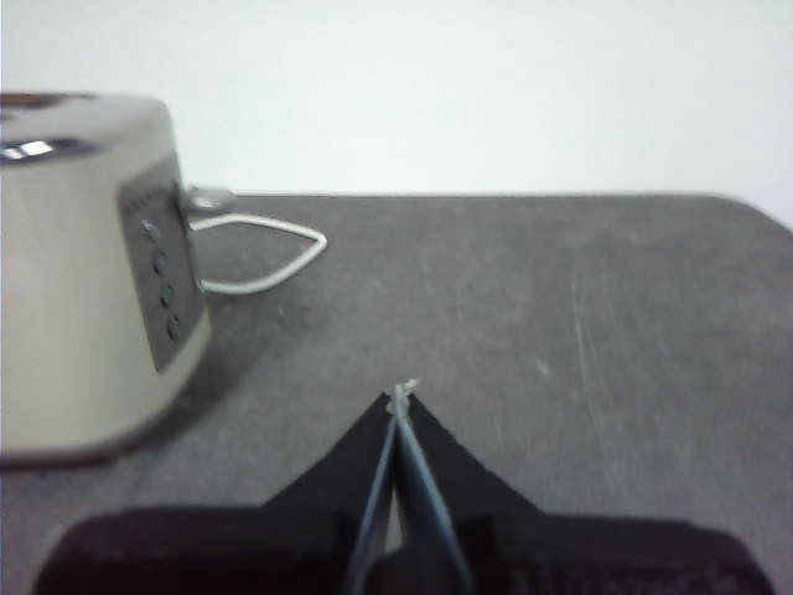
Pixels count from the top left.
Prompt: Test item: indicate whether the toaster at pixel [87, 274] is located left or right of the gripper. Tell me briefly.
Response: Should be left.

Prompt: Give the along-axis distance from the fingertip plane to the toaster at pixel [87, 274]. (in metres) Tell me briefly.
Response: I'd say 0.133 m.

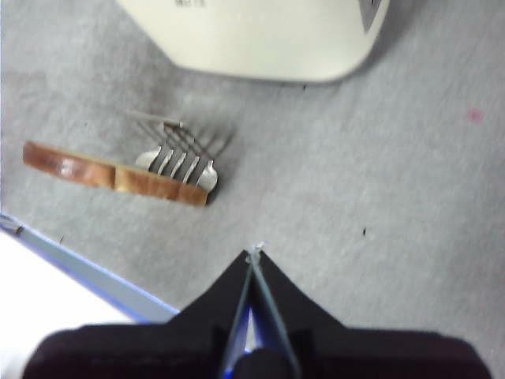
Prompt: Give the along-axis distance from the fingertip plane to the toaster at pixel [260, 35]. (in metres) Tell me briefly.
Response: I'd say 0.213 m.

